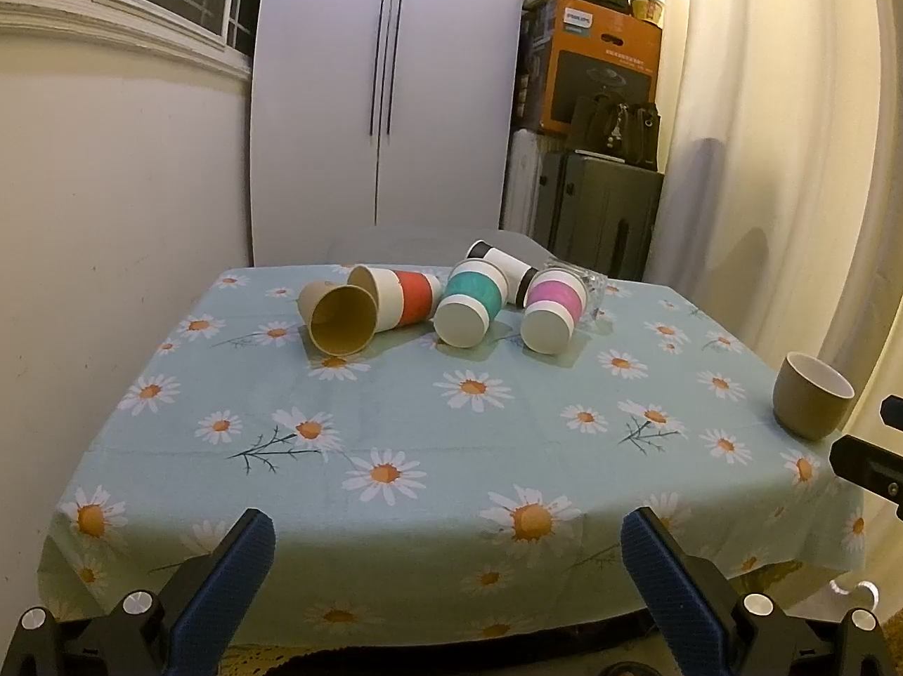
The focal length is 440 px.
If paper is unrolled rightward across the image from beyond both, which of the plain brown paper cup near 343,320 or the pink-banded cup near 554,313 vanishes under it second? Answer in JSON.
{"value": "the pink-banded cup"}

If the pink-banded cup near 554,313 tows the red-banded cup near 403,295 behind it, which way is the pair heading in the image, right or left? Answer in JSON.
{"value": "right"}

